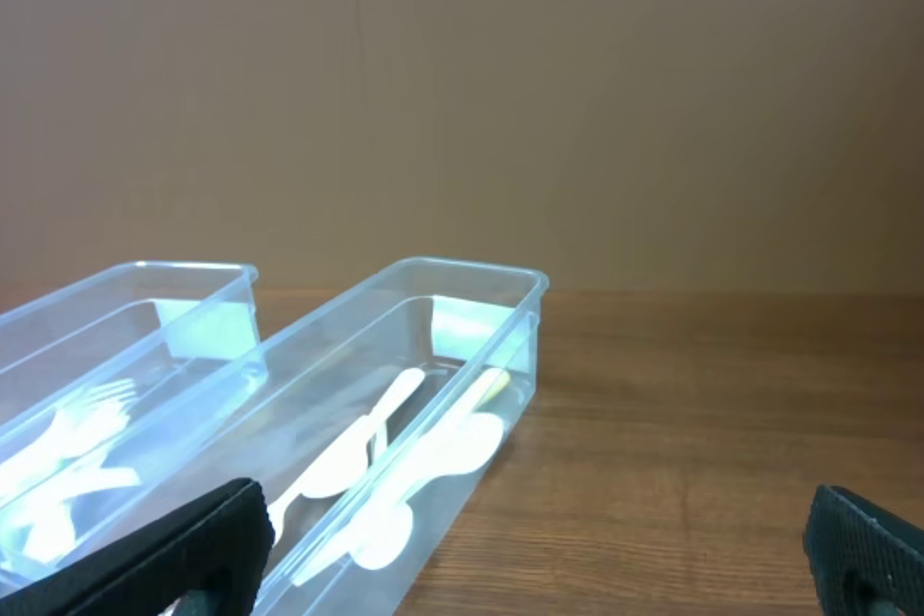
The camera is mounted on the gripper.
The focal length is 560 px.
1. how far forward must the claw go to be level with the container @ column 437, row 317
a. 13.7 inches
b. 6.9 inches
a
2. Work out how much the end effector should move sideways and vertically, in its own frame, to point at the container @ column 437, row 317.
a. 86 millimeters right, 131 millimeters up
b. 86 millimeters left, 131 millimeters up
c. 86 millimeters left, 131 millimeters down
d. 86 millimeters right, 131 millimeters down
c
